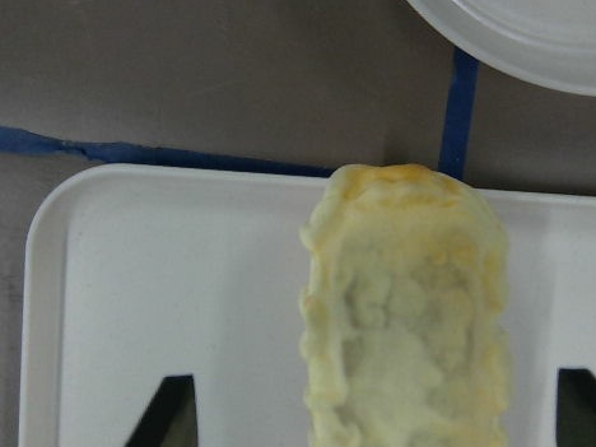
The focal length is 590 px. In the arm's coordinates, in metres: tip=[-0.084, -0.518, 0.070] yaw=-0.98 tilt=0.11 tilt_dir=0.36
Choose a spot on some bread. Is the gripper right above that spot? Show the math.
Bread: at (409, 299)
Going straight down, the gripper lands at: (364, 353)
Gap right in the picture ≈ 0.015 m
Gap up in the picture ≈ 0.017 m
Picture right, in the arm's axes = (cos(yaw), sin(yaw)) = (cos(-0.98), sin(-0.98)) = (0.557, -0.830)
Picture up, in the arm's axes = (-sin(yaw), cos(yaw)) = (0.830, 0.557)
Move = gap right * picture right + gap up * picture up = 0.015 * (0.557, -0.830) + 0.017 * (0.830, 0.557) = (0.022, -0.003) m
Goal = tip + move = (-0.084, -0.518) + (0.022, -0.003) = (-0.062, -0.521) m
Distance to move = sqrt(0.022^2 + (-0.003)^2) = 0.022 m
Lined up (within 0.02 m)? 0.022 >= 0.02, so no
